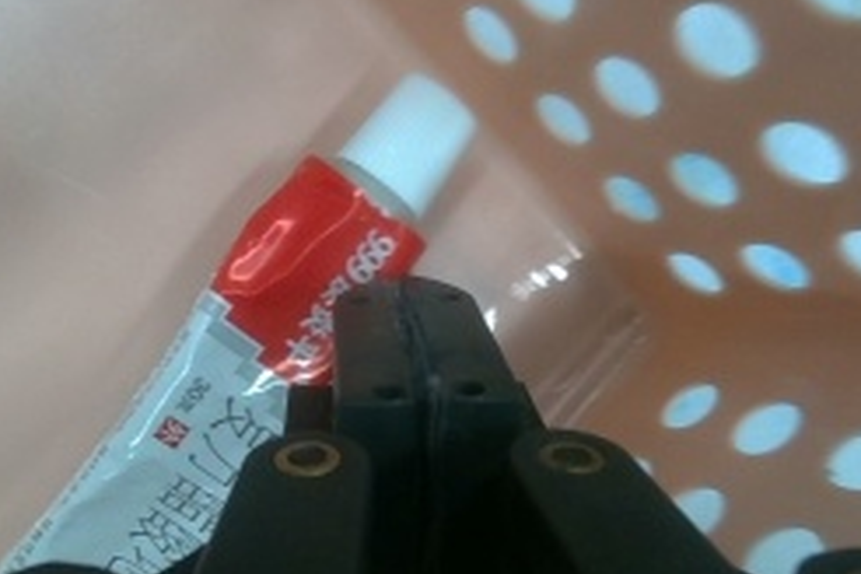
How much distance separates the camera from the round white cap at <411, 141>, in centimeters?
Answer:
That's 10.4 cm.
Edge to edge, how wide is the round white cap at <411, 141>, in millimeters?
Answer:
Maybe 14 mm.
